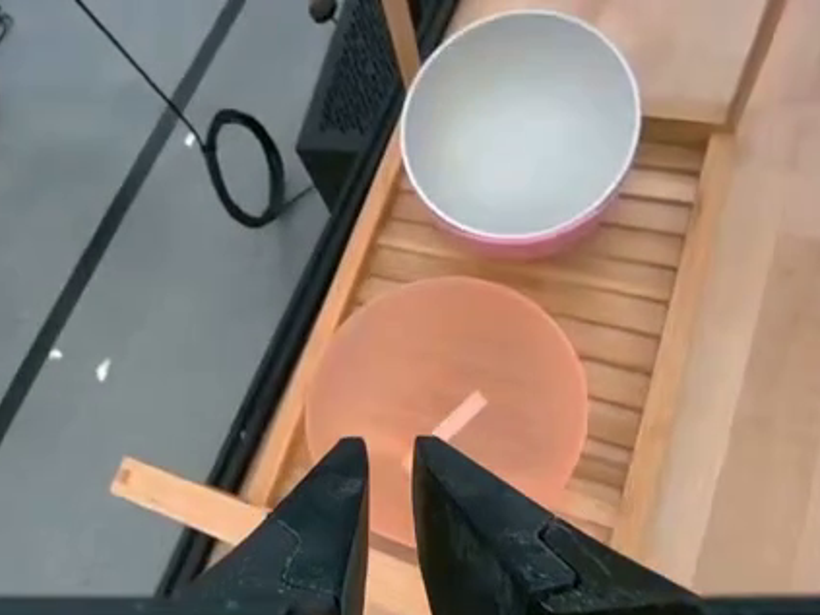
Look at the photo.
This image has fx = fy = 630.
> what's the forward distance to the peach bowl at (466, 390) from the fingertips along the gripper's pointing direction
31.2 cm
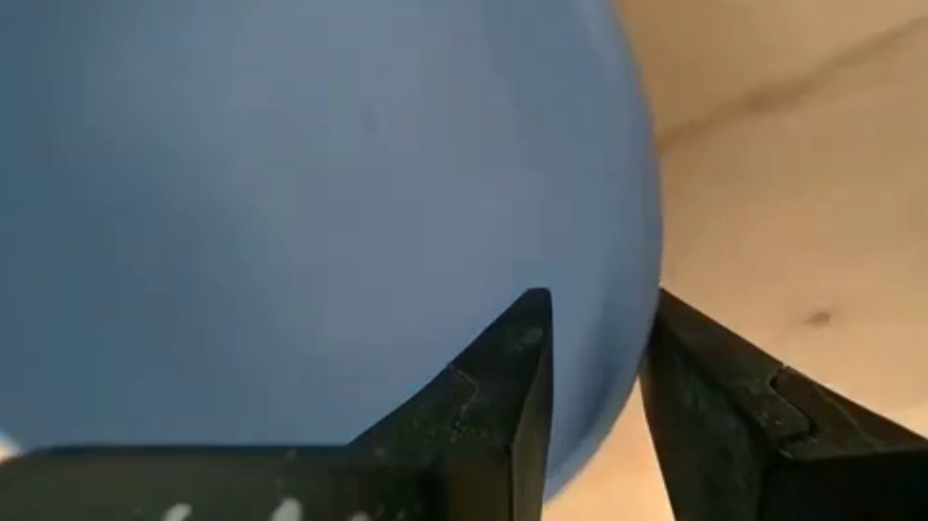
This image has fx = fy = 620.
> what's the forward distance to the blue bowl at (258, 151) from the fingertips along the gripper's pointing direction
6.2 cm
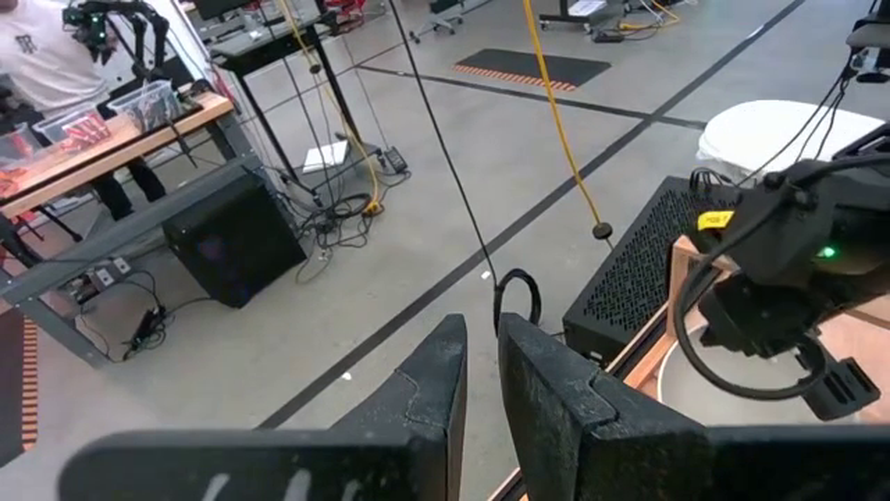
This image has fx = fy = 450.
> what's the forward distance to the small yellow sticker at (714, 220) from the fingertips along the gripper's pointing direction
28.1 cm
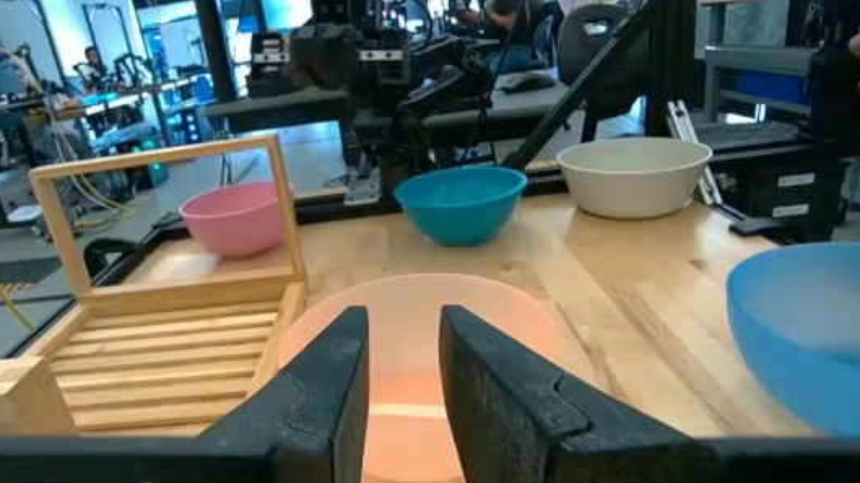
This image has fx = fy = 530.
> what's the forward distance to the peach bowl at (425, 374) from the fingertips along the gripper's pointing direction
23.7 cm
